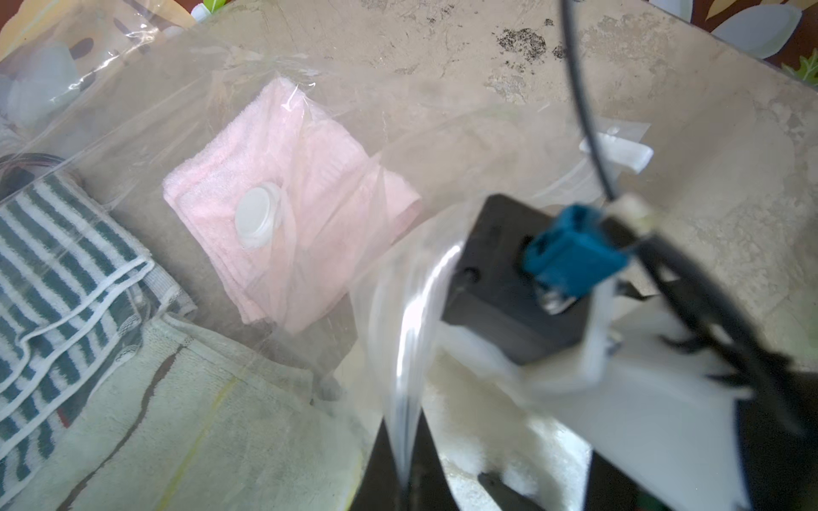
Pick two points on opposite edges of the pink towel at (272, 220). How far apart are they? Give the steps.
Physical size ≈ 16.0 cm
Opposite edges: (216, 271), (358, 143)
Size in pixels = √((358 − 216)² + (271 − 143)²) = 191 px
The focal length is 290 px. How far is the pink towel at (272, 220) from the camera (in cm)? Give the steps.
Distance = focal length × physical size / size in pixels = 290 × 16.0 / 191 = 24.3 cm
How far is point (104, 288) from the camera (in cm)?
22.4
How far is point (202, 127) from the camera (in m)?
0.319
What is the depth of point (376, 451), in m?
0.070
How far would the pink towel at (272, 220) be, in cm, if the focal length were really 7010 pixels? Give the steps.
Distance = focal length × physical size / size in pixels = 7010 × 16.0 / 191 = 587.2 cm
